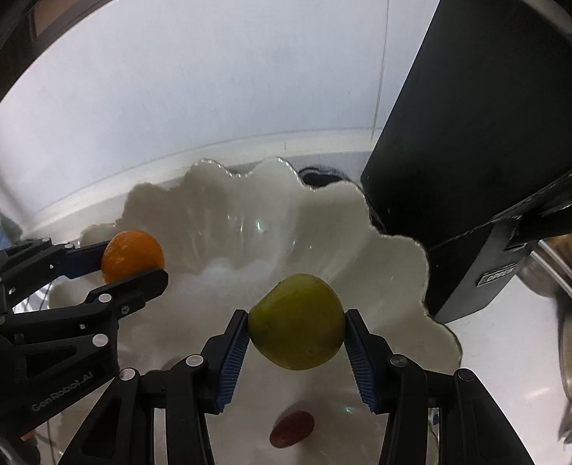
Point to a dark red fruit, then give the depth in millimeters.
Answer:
(292,429), 110 millimeters

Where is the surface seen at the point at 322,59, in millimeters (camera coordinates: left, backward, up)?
(-30, -168, 152)

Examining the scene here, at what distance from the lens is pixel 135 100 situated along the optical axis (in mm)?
166

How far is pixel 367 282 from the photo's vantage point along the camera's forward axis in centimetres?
14.6

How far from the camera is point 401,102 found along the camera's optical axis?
0.436 ft

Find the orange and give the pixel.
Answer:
(132, 254)

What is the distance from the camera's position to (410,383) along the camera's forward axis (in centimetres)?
5.7

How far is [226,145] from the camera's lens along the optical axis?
0.751ft

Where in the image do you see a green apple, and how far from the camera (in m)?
(299, 321), 0.096 m

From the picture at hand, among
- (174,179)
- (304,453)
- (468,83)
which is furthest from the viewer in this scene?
(174,179)

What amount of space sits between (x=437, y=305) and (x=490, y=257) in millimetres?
52

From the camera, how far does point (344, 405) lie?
0.384 ft

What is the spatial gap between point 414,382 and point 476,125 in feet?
0.35

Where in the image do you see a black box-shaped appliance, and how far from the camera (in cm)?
[487,145], 6.9 cm

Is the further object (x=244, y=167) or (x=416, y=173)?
(x=244, y=167)

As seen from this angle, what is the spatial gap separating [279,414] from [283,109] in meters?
0.25

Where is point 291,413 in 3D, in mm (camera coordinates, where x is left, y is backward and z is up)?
(-2, -120, -113)

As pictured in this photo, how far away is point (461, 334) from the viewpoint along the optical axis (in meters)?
0.15

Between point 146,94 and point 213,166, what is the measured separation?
0.10m

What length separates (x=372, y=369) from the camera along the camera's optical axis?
0.07m

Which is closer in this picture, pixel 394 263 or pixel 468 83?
pixel 468 83
